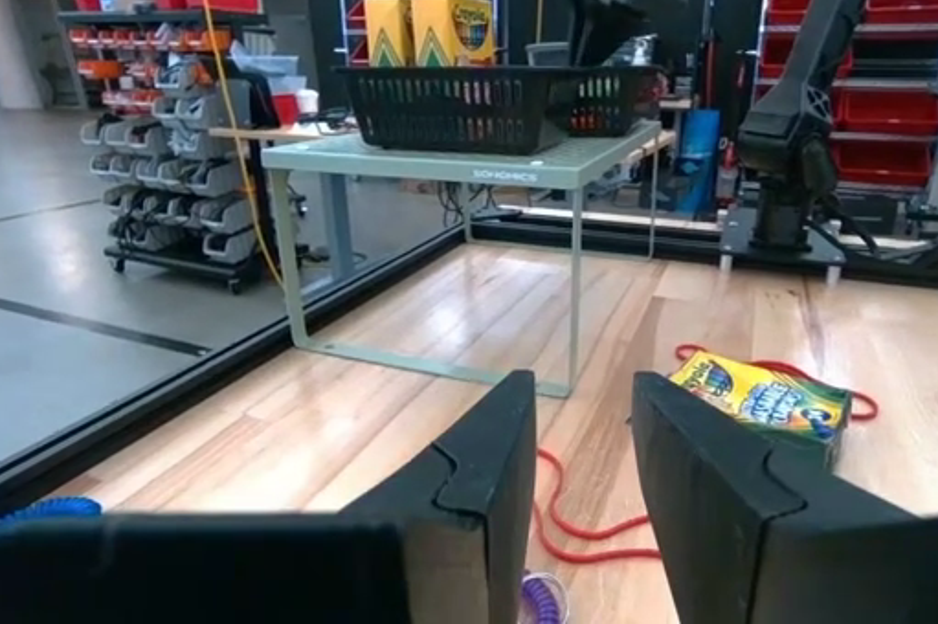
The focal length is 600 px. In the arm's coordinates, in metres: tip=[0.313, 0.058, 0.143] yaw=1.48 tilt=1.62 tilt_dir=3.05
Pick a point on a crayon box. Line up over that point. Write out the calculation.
Crayon box: at (768, 401)
Going straight down, the gripper lands: below the image
Offset right in the image ≈ 0.127 m
Offset up in the image ≈ 0.218 m
Image right, in the arm's axes = (cos(yaw), sin(yaw)) = (cos(1.48), sin(1.48)) = (0.091, 0.996)
Image up, in the arm's axes = (-sin(yaw), cos(yaw)) = (-0.996, 0.091)
Move = offset right × image right + offset up × image up = 0.127 × (0.091, 0.996) + 0.218 × (-0.996, 0.091) = (-0.206, 0.146) m
New position = tip + move = (0.313, 0.058) + (-0.206, 0.146) = (0.107, 0.204) m
Distance to move = √((-0.206)² + 0.146²) = 0.252 m
Lined up before the move (within 0.02 m)? 0.252 ≥ 0.02, so no
